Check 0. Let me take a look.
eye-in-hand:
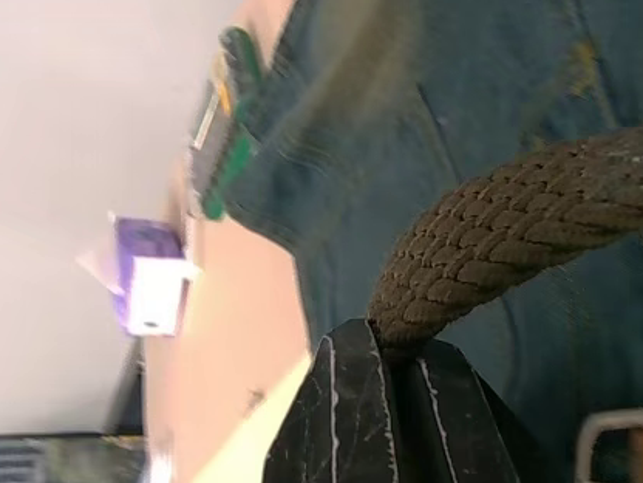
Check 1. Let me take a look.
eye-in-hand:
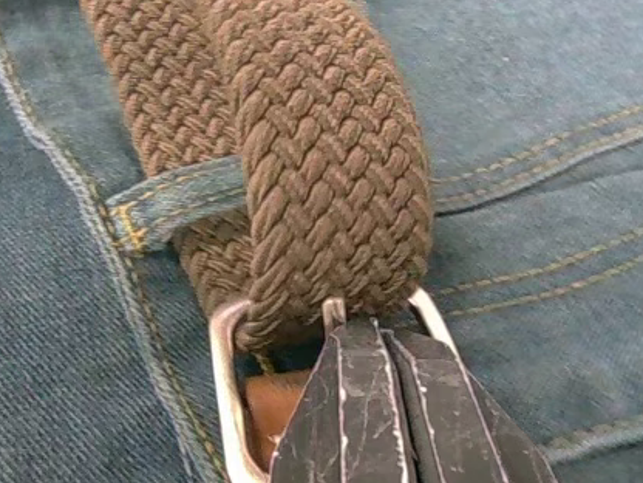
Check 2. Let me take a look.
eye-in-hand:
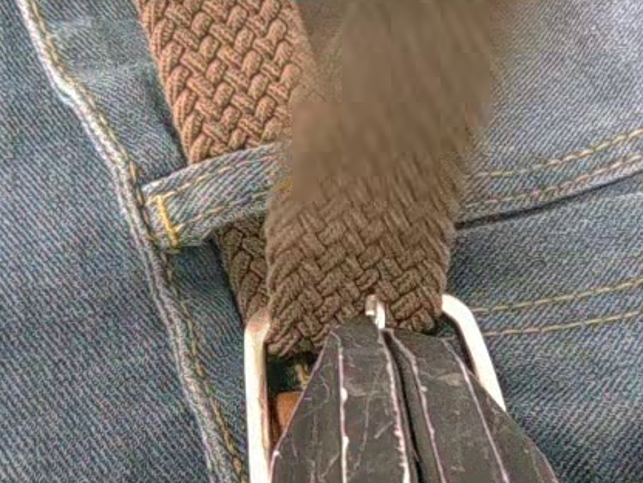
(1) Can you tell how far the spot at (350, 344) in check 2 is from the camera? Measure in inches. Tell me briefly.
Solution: Estimated at 3.3 inches.
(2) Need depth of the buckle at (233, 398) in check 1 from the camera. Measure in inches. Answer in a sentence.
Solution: It's about 3.8 inches away.
